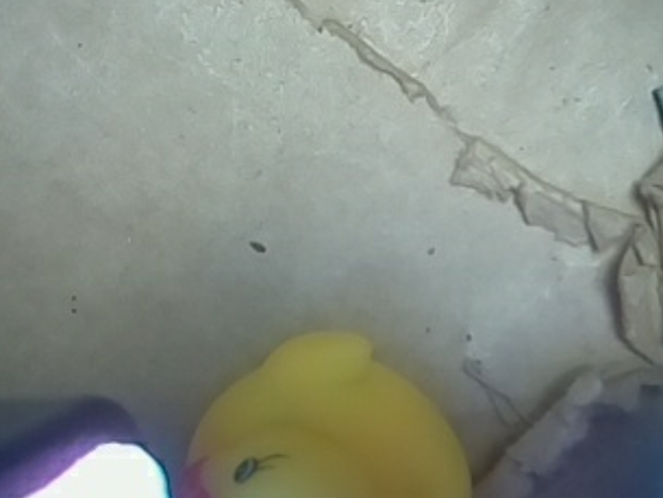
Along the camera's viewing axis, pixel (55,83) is 9.8 centimetres out.
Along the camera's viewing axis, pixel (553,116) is 9.5 centimetres out.
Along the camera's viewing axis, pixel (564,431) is 9.5 centimetres out.
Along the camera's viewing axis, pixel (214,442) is 8.6 centimetres out.
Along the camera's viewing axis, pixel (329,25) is 9.7 centimetres out.
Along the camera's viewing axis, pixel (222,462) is 7.8 centimetres out.
